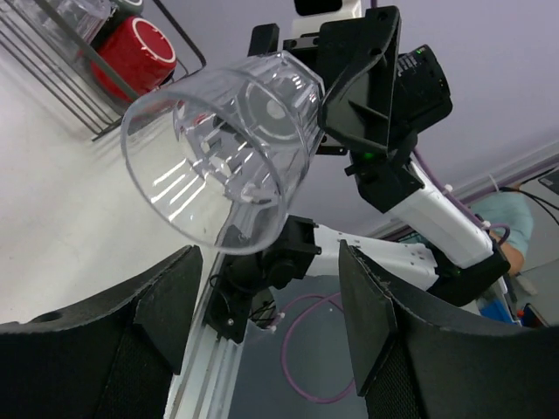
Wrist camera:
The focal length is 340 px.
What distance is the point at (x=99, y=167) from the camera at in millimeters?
431

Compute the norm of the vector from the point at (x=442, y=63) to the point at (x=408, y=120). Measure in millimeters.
391

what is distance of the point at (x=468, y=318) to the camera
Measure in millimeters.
80

